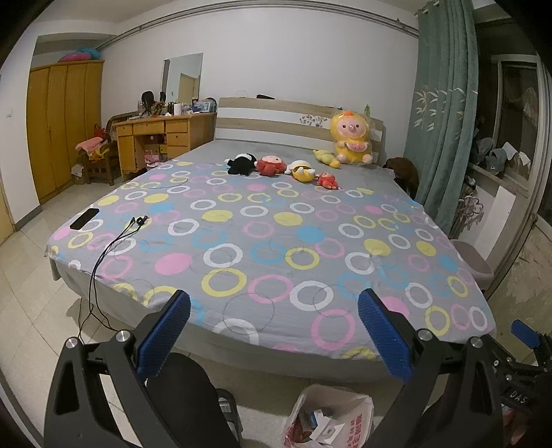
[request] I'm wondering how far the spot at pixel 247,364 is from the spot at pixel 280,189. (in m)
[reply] 0.8 metres
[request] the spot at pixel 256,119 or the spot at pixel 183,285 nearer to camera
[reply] the spot at pixel 183,285
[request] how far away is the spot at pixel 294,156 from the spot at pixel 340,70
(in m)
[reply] 1.2 metres
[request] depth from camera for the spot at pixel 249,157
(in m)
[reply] 1.3 metres
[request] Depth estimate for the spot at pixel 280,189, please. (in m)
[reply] 1.1 metres
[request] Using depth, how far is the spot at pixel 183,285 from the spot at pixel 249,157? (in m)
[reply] 1.0 metres
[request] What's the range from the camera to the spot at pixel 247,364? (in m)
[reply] 0.4 metres
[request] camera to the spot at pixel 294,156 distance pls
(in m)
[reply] 1.8 metres
